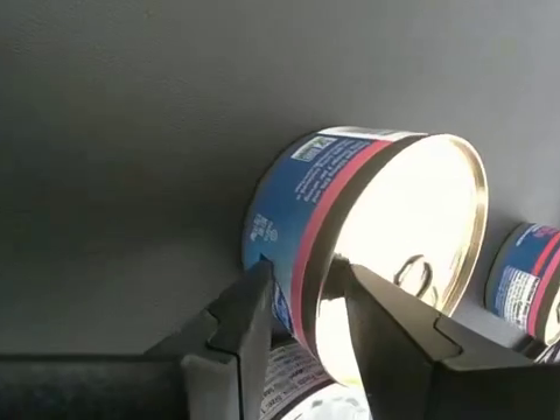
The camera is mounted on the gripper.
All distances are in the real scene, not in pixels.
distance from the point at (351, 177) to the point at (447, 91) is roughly 106 mm
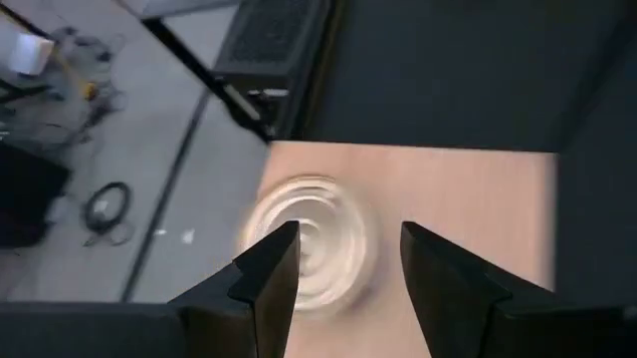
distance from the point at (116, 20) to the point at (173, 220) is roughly 1870 mm
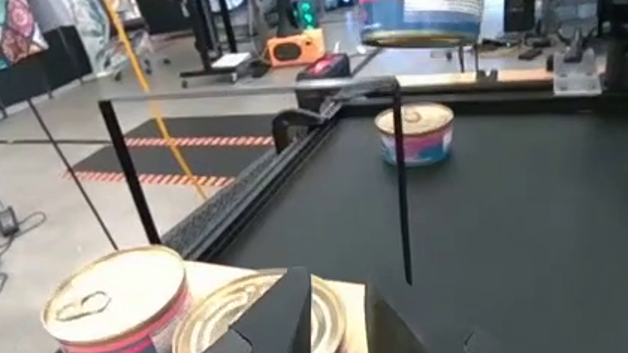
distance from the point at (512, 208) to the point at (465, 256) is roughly 84 mm
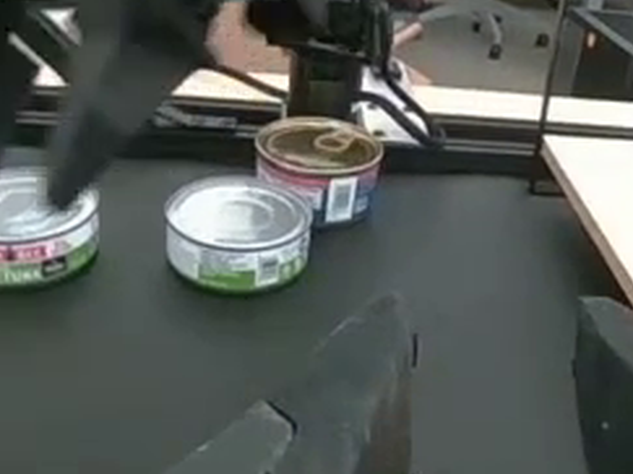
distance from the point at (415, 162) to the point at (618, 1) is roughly 3252 mm
